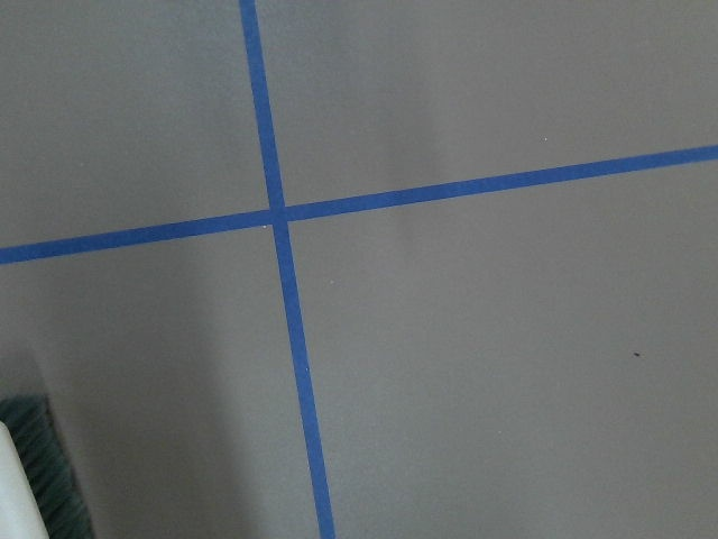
How distant is pixel <568, 17> from pixel <260, 332>?
[1] 12 cm
[2] 8 cm
[3] 19 cm
[4] 30 cm
Answer: 4
Pixel <275, 323> closer than 20 cm to the lens?
[1] Yes
[2] No
Answer: 2
What's the range from the camera to pixel <132, 51>?
[1] 33 cm
[2] 62 cm
[3] 117 cm
Answer: 1
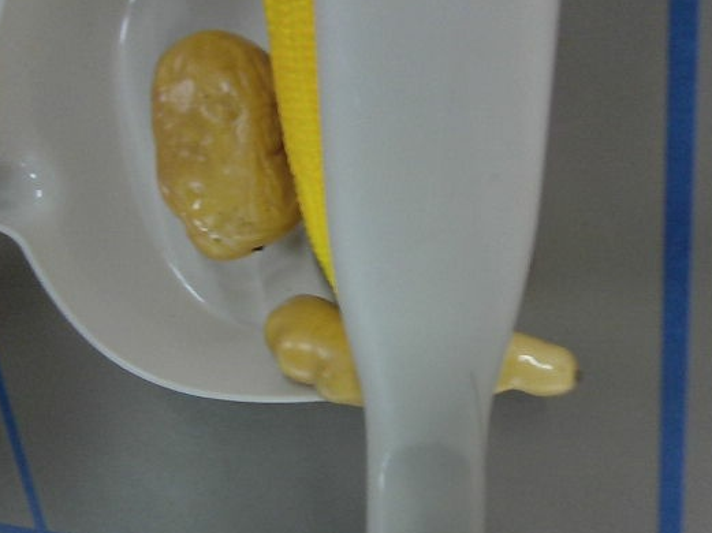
How distant is pixel <167, 44> from pixel <513, 47>?
[1] 23 cm
[2] 14 cm
Answer: 1
Pixel <422, 227> closer than 20 cm to the lens?
[1] No
[2] Yes
Answer: 2
What's the range from the camera to pixel <101, 88>?
[1] 30 cm
[2] 64 cm
Answer: 1
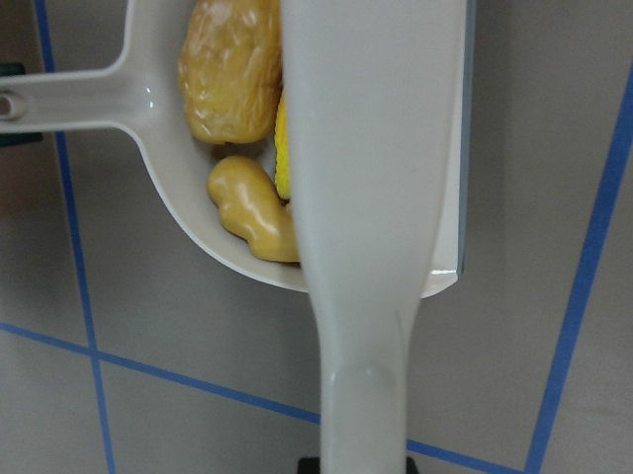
How distant is pixel <406, 416> from pixel <489, 162>?
[1] 29 cm
[2] 20 cm
[3] 13 cm
[4] 9 cm
Answer: 2
Pixel <288, 242> closer than 50 cm to the lens?
[1] No
[2] Yes
Answer: 2
What's the range from the camera to pixel <489, 162>?
[1] 17 cm
[2] 27 cm
Answer: 2
